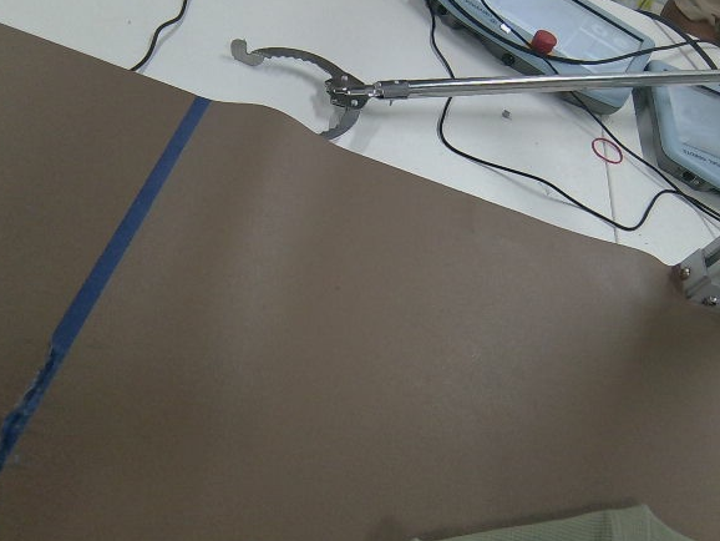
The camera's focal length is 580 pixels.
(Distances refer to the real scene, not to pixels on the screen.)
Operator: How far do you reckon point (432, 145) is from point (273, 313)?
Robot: 0.353 m
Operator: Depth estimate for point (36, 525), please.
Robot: 0.230 m
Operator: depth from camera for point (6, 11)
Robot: 0.531 m
